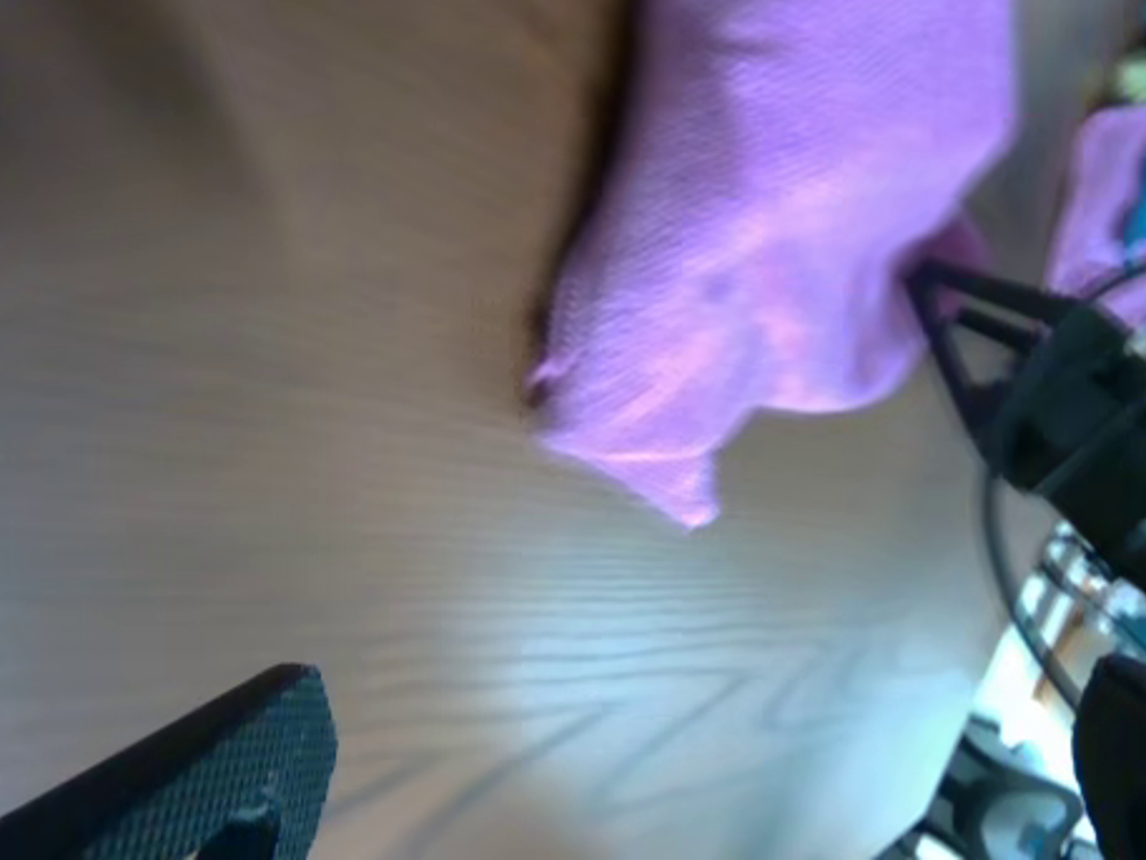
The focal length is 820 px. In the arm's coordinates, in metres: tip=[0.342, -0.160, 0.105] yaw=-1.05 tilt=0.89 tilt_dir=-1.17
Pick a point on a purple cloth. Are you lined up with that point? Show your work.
Purple cloth: at (823, 106)
Spot straight below the gripper: (220, 381)
Gap right in the picture ≈ 0.144 m
Gap up in the picture ≈ 0.035 m
Picture right, in the arm's axes = (cos(yaw), sin(yaw)) = (cos(-1.05), sin(-1.05)) = (0.498, -0.867)
Picture up, in the arm's axes = (-sin(yaw), cos(yaw)) = (0.867, 0.498)
Move = gap right * picture right + gap up * picture up = 0.144 * (0.498, -0.867) + 0.035 * (0.867, 0.498) = (0.102, -0.107) m
Goal = tip + move = (0.342, -0.160) + (0.102, -0.107) = (0.444, -0.267) m
Distance to move = sqrt(0.102^2 + (-0.107)^2) = 0.148 m
Lined up (within 0.02 m)? 0.148 >= 0.02, so no
